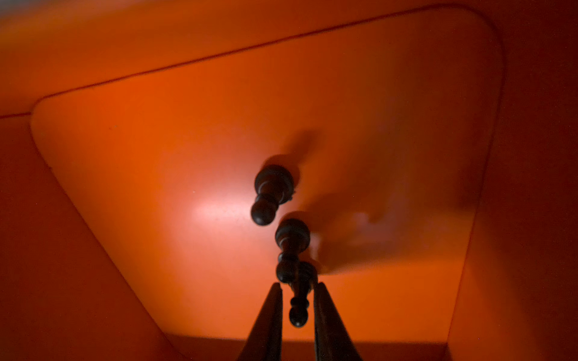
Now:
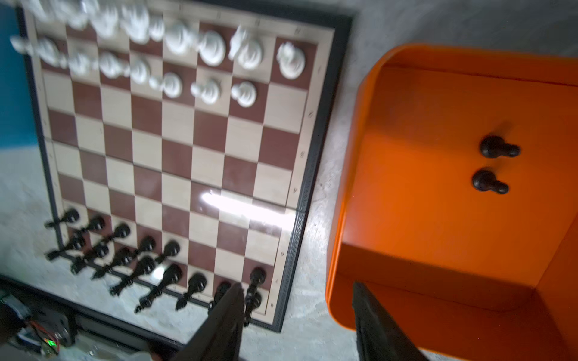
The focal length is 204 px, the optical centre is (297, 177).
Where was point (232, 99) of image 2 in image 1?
out of view
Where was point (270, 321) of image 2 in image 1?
out of view
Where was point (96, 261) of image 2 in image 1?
out of view
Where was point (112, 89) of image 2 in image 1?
out of view
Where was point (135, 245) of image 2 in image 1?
out of view
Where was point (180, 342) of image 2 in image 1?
out of view
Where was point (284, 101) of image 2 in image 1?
out of view
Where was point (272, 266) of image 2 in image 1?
out of view
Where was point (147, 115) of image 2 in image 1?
out of view
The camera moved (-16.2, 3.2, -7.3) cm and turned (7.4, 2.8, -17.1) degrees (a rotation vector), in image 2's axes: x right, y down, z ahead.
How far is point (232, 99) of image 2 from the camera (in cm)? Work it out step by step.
Match in image 1: out of view, so can't triangulate
Depth by eye ≈ 16.8 cm
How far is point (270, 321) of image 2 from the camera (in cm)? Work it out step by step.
Match in image 1: out of view, so can't triangulate
Depth by eye ≈ 22.3 cm
